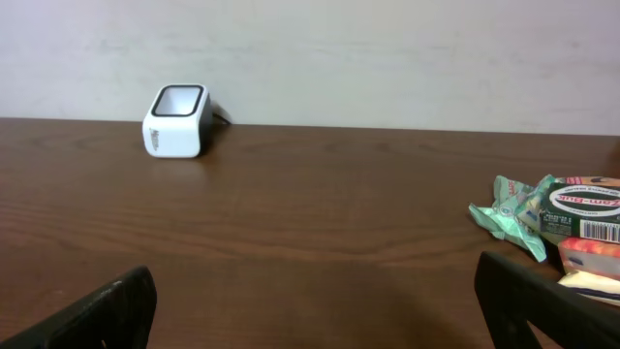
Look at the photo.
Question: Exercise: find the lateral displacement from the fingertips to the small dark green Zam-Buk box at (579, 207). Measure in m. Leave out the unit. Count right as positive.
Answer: 0.254

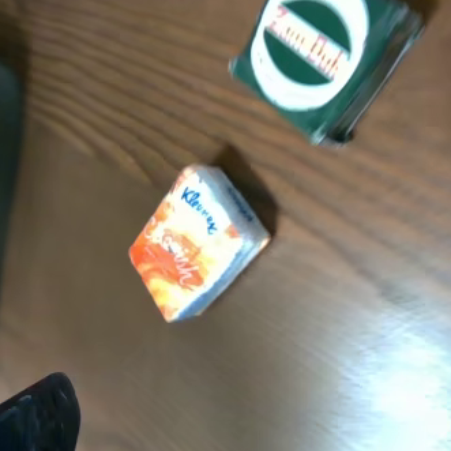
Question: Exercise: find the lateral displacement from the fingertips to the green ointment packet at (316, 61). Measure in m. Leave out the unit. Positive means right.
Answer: 0.010

